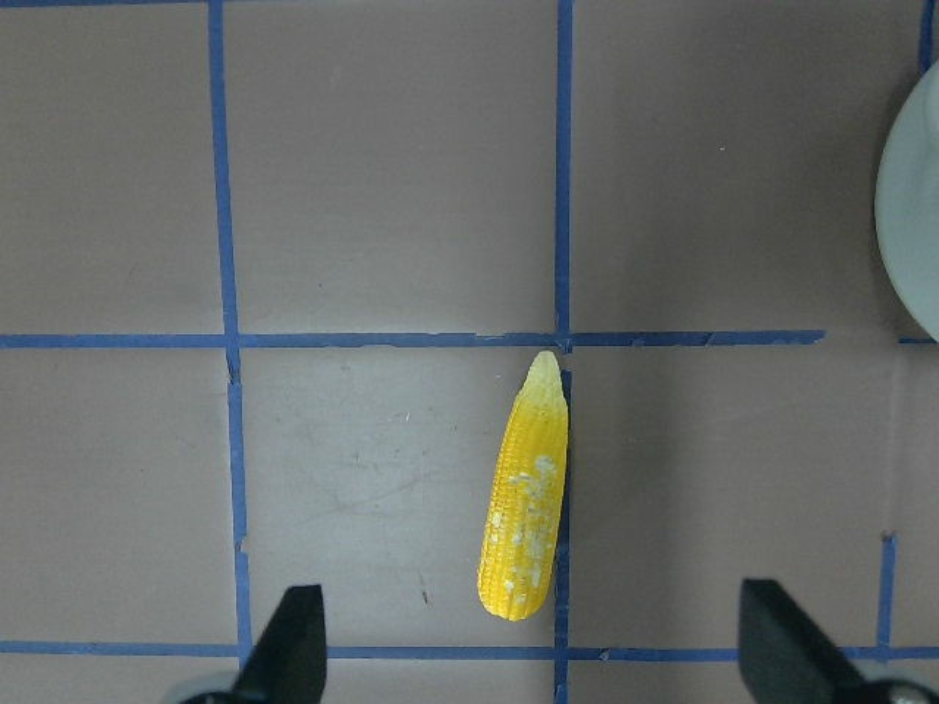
How far should the end effector advance along its axis to be level with the corn at pixel x=514, y=578, in inches? Tell me briefly.
Answer: Around 11.2 in forward.
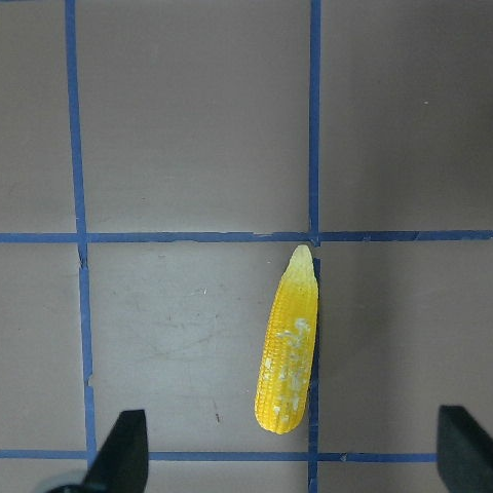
How far should the end effector advance along its axis to be level with the corn at pixel x=283, y=379, in inches? Tell me briefly.
Answer: Around 11.3 in forward.
